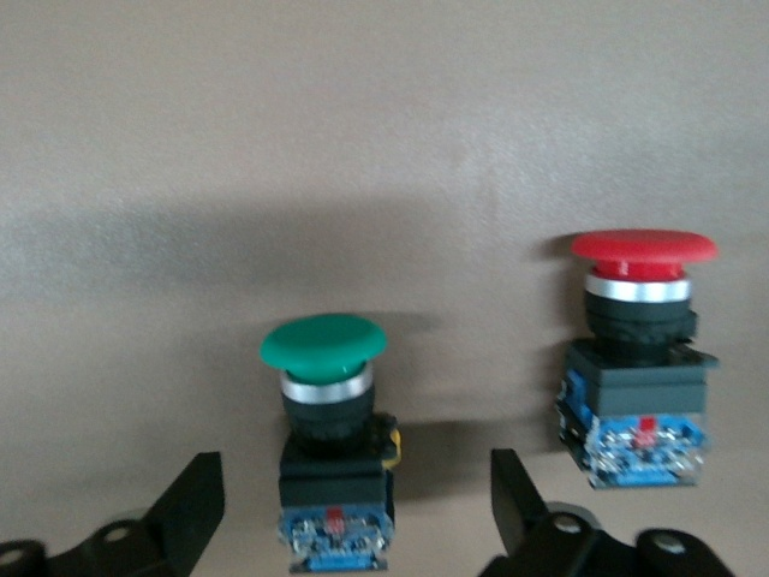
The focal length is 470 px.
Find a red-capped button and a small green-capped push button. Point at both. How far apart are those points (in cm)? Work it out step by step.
Red-capped button: at (637, 255), depth: about 12.7 cm
Small green-capped push button: at (325, 349), depth: about 13.6 cm
Offset in the image plane: about 9.1 cm
Depth offset = 13.6 - 12.7 = 0.9 cm
Straight-line distance = sqrt(offset in the image plane^2 + depth offset^2) = sqrt(9.1^2 + 0.9^2) = 9.1 cm
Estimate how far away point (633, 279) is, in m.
0.13
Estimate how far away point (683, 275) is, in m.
0.13
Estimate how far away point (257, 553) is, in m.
0.18
